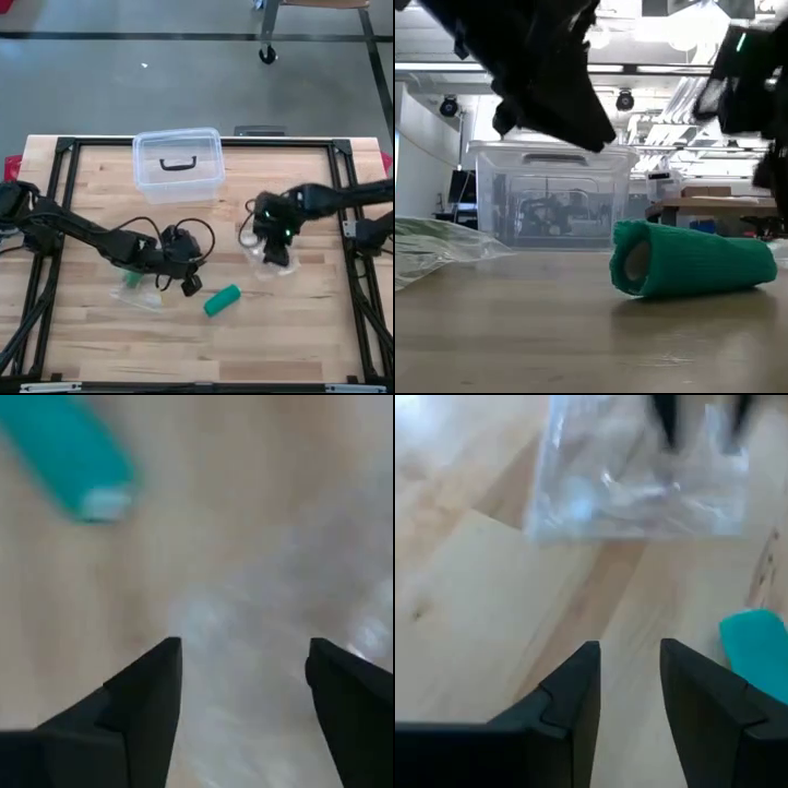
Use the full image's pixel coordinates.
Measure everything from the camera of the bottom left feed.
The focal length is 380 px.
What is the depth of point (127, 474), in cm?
18.6
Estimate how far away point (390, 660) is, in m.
0.144
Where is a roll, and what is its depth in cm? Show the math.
Location: (60, 440)
Opposite edges: (25, 460), (92, 409)
Apparent span = sqrt((92 - 25)^2 + (460 - 409)^2) = 84 px
Real span ≈ 4.2 cm
Distance from the camera = focal length * real span / apparent span = 380 * 4.2 / 84 = 19.0 cm
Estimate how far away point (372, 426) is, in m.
0.141
